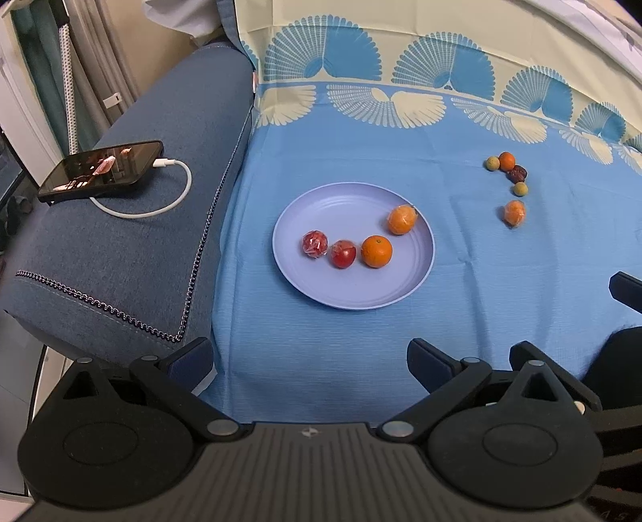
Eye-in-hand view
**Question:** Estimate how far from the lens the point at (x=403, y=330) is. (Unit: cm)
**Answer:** about 31.5 cm

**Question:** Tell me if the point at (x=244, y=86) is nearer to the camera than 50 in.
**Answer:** yes

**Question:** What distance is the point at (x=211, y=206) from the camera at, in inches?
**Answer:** about 14.8 in

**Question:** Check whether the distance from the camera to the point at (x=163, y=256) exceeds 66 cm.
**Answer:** no

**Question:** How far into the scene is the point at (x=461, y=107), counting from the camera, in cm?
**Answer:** about 57.5 cm

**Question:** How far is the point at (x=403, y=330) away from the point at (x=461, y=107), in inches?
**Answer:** about 22.9 in

